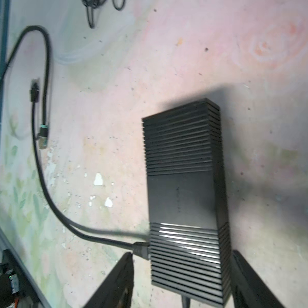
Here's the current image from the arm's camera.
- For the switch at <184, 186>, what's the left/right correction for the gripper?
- 0.6 centimetres right.
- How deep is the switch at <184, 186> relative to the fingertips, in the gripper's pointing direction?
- 5.1 centimetres.
